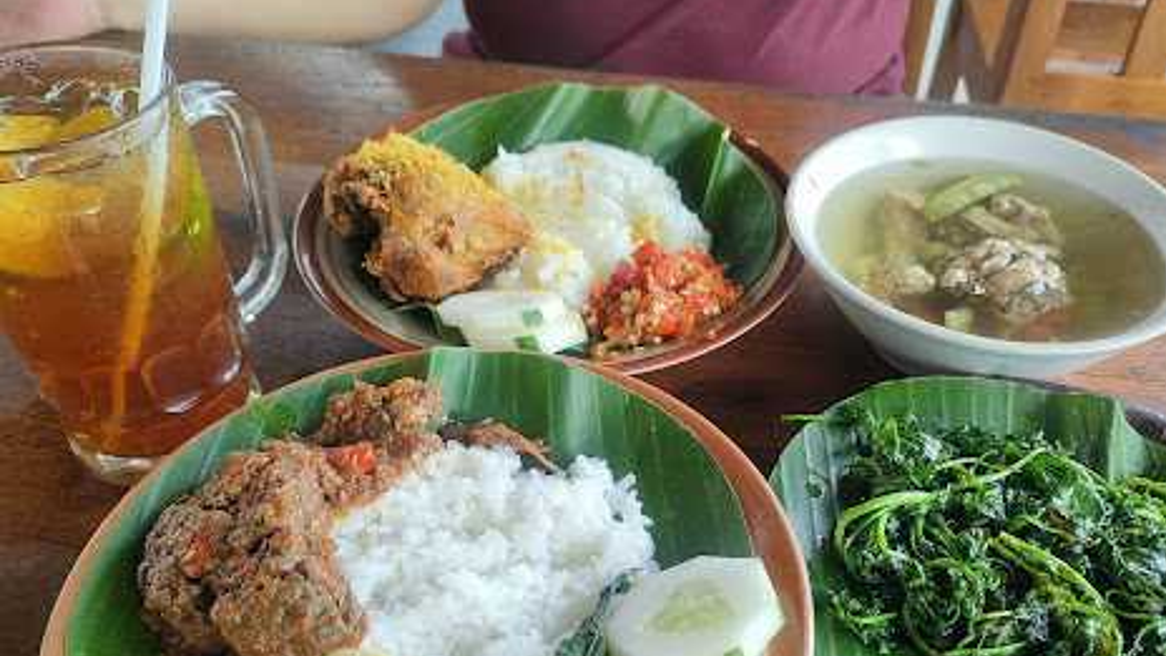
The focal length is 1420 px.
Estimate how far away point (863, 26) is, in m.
0.806
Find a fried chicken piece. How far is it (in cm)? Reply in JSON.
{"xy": [270, 561], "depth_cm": 41.7}
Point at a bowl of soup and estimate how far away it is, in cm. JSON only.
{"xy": [993, 247], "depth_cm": 59.7}
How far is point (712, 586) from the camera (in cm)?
42.3
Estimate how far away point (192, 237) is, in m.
0.483
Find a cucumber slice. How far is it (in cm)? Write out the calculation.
Location: (694, 624)
Edges: (611, 654), (775, 594)
Apparent span = √((775 − 611)² + (654 − 594)²) = 175 px
Real span ≈ 5.1 cm
Depth = focal length × real span ÷ apparent span = 1420 × 5.1 ÷ 175 = 41.4 cm
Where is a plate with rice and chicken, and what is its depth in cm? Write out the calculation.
Location: (551, 229)
Edges: (295, 229), (782, 224)
Apparent span = √((782 − 295)² + (229 − 224)²) = 487 px
Real span ≈ 20.2 cm
Depth = focal length × real span ÷ apparent span = 1420 × 20.2 ÷ 487 = 58.9 cm
